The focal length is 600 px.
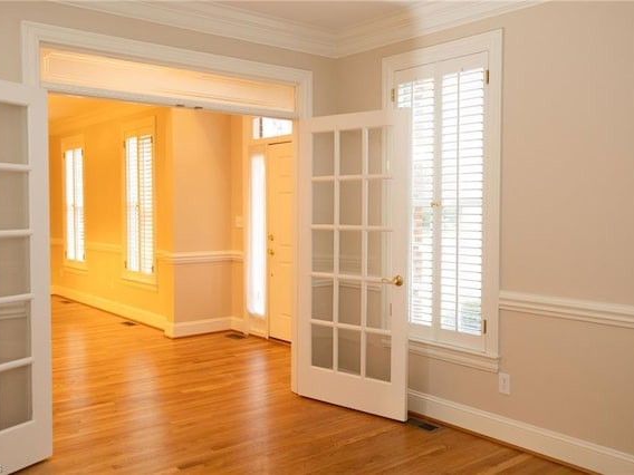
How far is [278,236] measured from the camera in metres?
6.49

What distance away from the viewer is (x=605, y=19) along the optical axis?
3.23 meters

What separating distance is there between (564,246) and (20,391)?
10.3 feet

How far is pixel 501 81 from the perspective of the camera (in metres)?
3.70

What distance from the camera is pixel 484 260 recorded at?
3813mm

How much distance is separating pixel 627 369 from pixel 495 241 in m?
1.02

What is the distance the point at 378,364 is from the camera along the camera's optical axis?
4227 millimetres

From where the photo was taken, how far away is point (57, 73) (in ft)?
11.6

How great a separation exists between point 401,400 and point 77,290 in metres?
6.62

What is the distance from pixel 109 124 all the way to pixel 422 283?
556 centimetres

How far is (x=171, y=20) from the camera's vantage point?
387cm

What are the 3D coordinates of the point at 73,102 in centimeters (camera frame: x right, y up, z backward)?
(-312, 173, -767)

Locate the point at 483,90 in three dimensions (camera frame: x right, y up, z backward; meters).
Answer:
(1.05, 0.92, -3.80)

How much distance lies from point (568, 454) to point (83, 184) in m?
7.64

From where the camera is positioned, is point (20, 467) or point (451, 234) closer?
point (20, 467)

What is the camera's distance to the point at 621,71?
10.4 feet

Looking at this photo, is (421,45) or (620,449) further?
(421,45)

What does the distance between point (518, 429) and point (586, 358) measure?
0.65m

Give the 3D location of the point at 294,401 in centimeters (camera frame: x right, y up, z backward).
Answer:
(-17, -123, -451)

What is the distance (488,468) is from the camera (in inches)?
133

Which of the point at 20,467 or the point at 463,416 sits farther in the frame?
the point at 463,416
